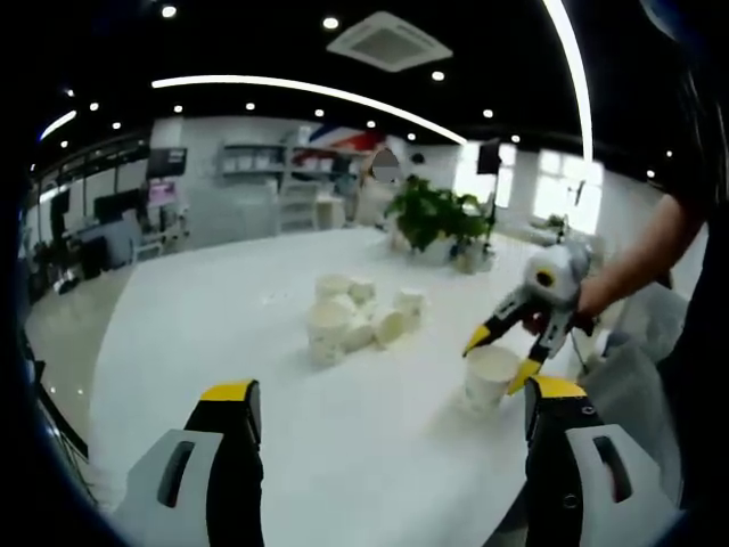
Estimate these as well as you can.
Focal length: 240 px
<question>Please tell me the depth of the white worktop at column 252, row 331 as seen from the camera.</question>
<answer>Depth: 41.1cm.</answer>
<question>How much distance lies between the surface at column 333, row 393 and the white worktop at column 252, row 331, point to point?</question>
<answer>That's roughly 22.0cm.</answer>
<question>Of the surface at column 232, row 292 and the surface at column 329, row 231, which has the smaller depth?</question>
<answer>Looks like the surface at column 232, row 292.</answer>
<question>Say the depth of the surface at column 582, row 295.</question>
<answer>25.0cm or so.</answer>
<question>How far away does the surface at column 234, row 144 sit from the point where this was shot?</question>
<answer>It's 339.9cm away.</answer>
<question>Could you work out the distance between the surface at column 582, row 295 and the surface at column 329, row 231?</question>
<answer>I'd say 116.3cm.</answer>
